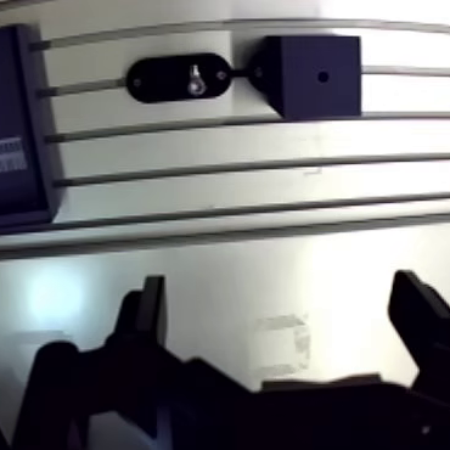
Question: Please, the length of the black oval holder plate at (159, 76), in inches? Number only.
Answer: 4.1

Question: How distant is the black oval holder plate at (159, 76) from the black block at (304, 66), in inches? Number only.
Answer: 5.6

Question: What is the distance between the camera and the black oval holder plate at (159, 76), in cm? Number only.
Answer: 43.6

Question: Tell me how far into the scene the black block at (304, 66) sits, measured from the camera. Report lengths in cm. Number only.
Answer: 38.0

